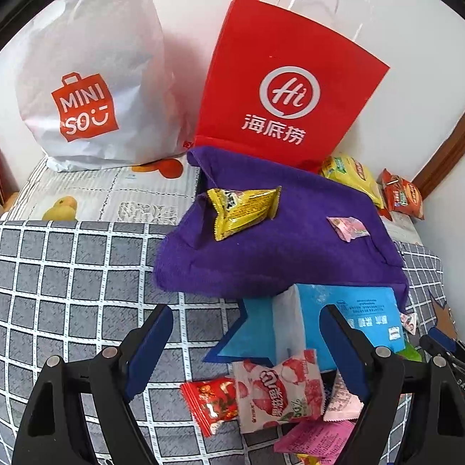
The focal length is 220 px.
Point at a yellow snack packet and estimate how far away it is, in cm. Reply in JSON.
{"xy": [239, 209], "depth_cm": 24.7}
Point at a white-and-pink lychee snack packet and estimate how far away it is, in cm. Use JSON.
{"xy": [287, 393], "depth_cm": 14.4}
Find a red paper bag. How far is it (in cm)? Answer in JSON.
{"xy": [287, 86], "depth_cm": 23.3}
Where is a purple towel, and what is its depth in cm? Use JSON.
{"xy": [293, 247], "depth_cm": 29.2}
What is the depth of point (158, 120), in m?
0.24
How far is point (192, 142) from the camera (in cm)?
34.9
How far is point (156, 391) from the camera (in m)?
0.16
